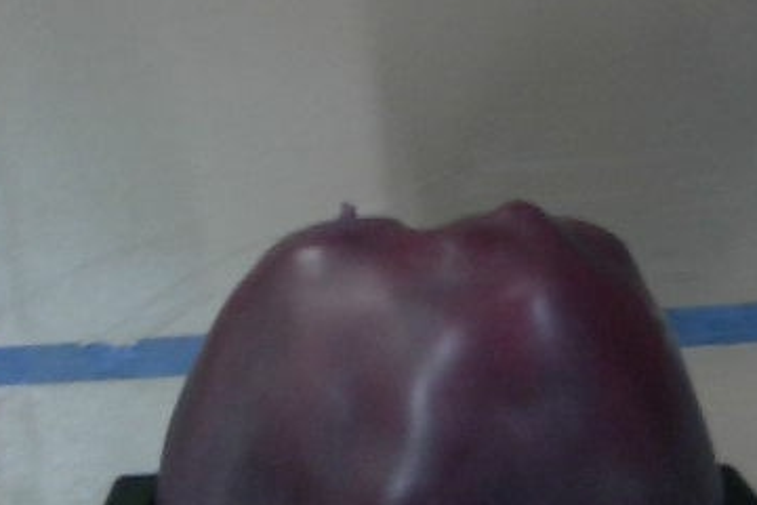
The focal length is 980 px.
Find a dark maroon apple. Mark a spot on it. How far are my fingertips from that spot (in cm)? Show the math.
Where the fingertips would meet: at (418, 503), depth ≈ 16.0 cm
Dark maroon apple: at (438, 447), depth ≈ 13.1 cm
Ahead = object depth - fingertip depth = 13.1 - 16.0 = -2.9 cm
Right of the fingertips ≈ 0.1 cm
Down from the fingertips ≈ -1.8 cm
Total distance = √(ahead² + right² + down²) = √((-2.9)² + 0.1² + (-1.8)²) = 3.4 cm
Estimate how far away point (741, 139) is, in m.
0.229
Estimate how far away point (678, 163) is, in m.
0.230
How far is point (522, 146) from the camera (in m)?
0.230
